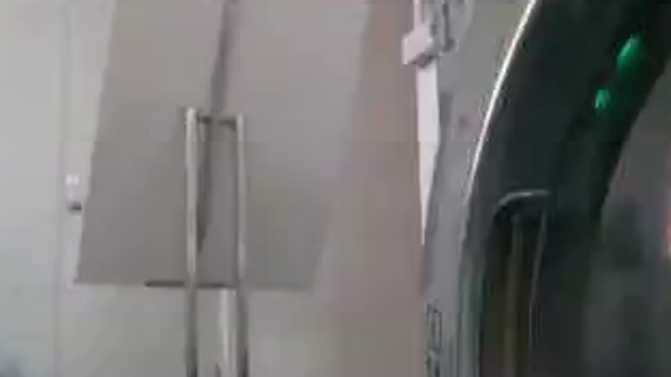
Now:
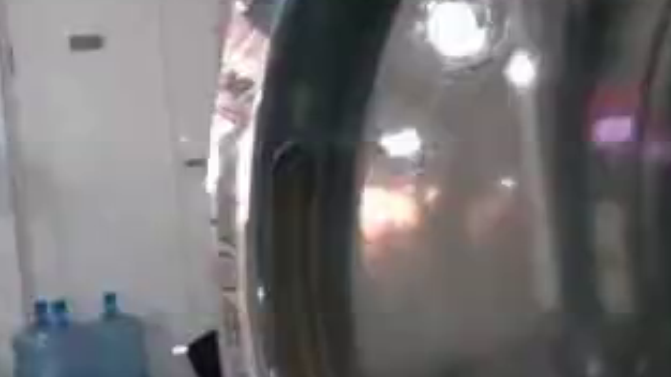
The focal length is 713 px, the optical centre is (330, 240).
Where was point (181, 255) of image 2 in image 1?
[50, 305]
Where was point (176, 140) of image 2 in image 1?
[63, 181]
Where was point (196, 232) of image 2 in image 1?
[68, 283]
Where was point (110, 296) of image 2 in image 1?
out of view
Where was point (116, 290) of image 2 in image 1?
out of view
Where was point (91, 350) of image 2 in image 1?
out of view
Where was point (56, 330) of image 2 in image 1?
out of view
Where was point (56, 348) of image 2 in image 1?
out of view
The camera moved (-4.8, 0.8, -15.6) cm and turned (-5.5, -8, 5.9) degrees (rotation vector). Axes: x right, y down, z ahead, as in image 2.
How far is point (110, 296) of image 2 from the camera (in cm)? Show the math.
Same point in image 1: out of view, so can't triangulate
Depth ≈ 323.9 cm
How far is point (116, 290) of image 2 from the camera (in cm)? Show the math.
Same point in image 1: out of view, so can't triangulate
Depth ≈ 335.2 cm
